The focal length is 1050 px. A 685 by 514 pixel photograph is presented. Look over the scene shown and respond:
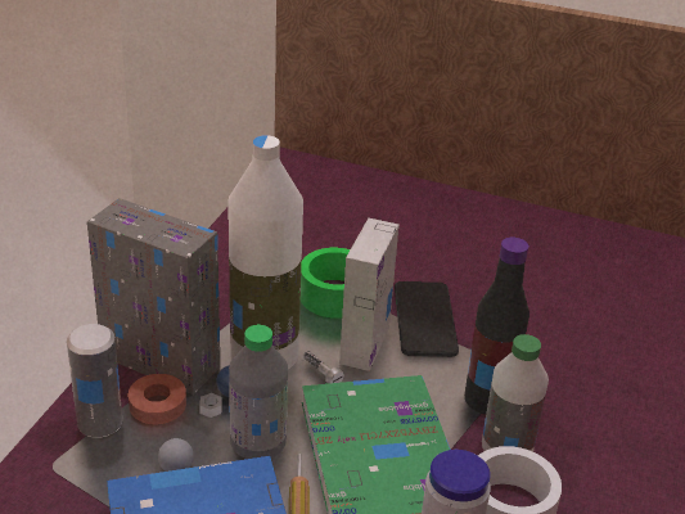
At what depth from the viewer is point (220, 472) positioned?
1129 mm

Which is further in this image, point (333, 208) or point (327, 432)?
point (333, 208)

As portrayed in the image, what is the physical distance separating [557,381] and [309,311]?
13.40 inches

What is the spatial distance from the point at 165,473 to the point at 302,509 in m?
0.15

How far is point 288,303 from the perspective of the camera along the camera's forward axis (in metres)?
1.27

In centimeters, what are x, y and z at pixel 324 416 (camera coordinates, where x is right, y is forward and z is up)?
(-2.1, 122.3, -18.7)

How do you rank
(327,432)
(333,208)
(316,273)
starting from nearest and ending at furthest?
(327,432), (316,273), (333,208)

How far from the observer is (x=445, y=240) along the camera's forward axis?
5.216 feet

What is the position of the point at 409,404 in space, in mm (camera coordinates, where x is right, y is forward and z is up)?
(79, 1248, -175)

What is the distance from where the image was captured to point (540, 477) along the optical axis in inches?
45.63

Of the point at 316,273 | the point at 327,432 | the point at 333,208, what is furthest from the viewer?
the point at 333,208

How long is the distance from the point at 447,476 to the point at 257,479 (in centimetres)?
22.3

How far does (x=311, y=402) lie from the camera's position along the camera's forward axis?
1241 millimetres

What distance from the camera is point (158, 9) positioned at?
232.2cm

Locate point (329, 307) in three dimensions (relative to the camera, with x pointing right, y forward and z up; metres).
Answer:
(-0.017, 1.411, -0.068)

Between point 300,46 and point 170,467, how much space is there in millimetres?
791

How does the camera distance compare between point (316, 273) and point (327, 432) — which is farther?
point (316, 273)

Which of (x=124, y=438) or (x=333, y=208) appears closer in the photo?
(x=124, y=438)

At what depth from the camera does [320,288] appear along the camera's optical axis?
139.7 centimetres

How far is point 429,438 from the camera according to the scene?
1.20 metres

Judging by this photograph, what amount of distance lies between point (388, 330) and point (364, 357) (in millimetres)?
92

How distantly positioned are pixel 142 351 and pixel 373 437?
30.9cm

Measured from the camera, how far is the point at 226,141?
2451mm
